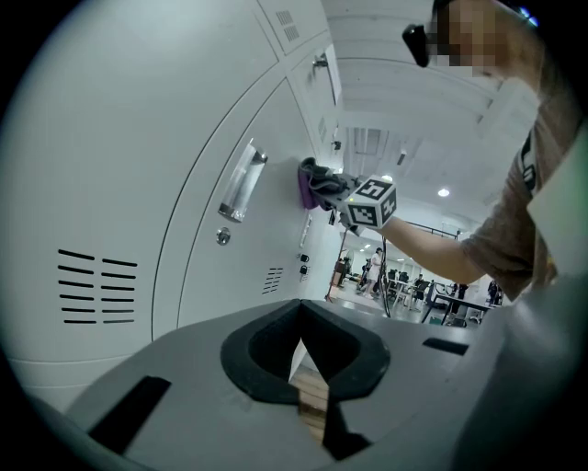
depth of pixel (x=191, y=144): 94 mm
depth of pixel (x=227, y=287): 182 mm
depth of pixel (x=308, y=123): 272 mm
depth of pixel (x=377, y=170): 4485 mm
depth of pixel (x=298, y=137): 252 mm
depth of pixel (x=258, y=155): 175 mm
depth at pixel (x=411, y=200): 5059 mm
